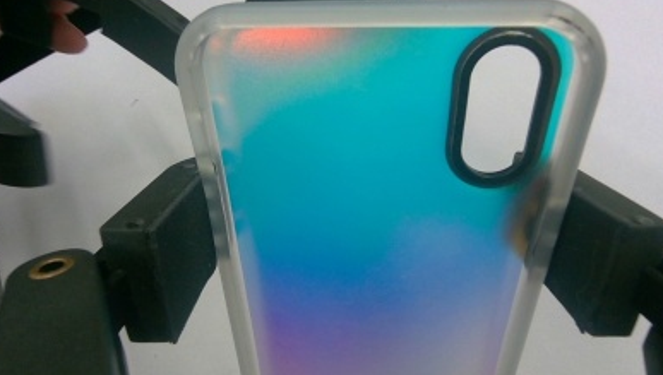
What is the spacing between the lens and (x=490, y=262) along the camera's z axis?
81 millimetres

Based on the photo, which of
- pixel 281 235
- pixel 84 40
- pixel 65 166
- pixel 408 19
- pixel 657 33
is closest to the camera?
pixel 408 19

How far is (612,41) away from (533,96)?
0.07m

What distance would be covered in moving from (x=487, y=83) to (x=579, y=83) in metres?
0.20

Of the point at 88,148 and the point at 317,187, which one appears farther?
the point at 88,148

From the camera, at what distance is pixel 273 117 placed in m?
0.07

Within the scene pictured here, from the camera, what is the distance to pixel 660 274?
0.07 metres

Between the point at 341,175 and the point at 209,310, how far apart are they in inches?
6.22

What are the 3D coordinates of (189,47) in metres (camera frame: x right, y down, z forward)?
(-0.027, -0.027, 0.071)

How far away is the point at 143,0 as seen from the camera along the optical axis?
0.422 feet

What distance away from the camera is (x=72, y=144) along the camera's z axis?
0.31m

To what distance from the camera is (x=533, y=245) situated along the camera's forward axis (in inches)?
3.10

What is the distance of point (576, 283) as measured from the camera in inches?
2.97

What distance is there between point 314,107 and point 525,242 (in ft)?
0.17

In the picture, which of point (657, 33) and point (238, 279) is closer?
point (238, 279)

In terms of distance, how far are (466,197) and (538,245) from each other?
0.064ft

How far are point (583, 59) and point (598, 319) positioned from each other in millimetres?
50

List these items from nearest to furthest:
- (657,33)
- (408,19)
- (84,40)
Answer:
(408,19), (84,40), (657,33)

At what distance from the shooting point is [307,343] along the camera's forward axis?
96 millimetres

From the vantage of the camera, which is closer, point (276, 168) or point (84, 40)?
point (276, 168)

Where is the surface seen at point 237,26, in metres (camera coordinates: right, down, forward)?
(-0.017, -0.029, 0.067)

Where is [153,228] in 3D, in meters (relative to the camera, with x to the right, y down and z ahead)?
(-0.031, 0.007, 0.064)

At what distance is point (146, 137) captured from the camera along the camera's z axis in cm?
29.2
